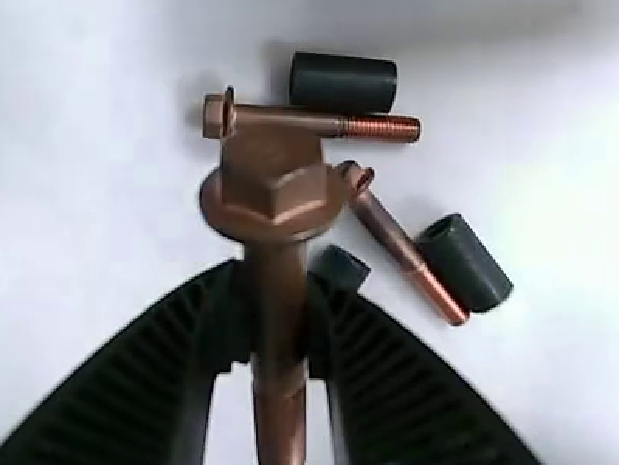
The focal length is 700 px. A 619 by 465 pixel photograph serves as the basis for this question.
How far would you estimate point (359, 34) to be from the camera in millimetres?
240

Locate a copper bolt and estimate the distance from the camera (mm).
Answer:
[273,211], 108 mm

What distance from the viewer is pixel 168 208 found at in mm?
243

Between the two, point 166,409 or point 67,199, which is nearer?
point 166,409

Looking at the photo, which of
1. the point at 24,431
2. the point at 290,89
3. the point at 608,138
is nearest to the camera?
the point at 24,431

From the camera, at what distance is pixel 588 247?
0.865 ft

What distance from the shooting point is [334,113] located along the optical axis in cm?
23.4

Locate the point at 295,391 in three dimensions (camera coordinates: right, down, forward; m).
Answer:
(-0.002, 0.028, 0.124)

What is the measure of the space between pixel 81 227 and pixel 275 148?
151mm

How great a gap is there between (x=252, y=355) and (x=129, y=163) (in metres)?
0.135

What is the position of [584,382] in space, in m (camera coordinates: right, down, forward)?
(0.105, 0.057, 0.273)

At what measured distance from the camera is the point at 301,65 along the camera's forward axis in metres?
0.225

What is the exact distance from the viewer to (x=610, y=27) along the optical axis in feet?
0.818

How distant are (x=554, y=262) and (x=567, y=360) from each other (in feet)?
0.126

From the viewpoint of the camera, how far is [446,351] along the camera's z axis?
0.265 meters

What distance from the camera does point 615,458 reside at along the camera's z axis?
0.280 m

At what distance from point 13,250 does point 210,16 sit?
104 mm
